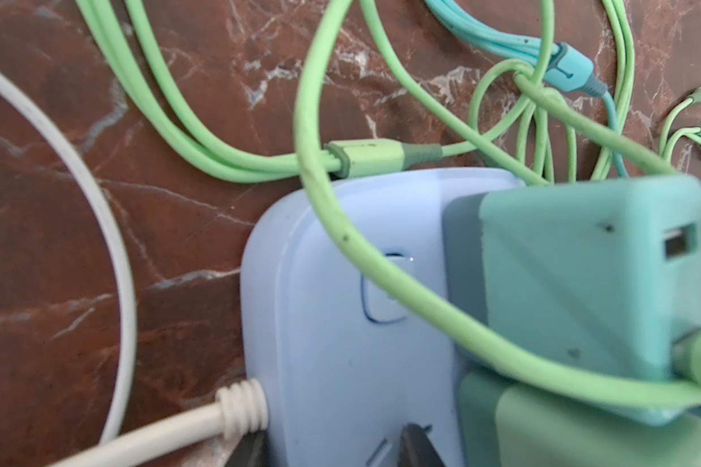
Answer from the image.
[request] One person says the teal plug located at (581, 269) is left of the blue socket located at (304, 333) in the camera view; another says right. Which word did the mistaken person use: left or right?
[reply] Left
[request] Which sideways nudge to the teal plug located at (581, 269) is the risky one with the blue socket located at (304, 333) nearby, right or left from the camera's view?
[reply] Left
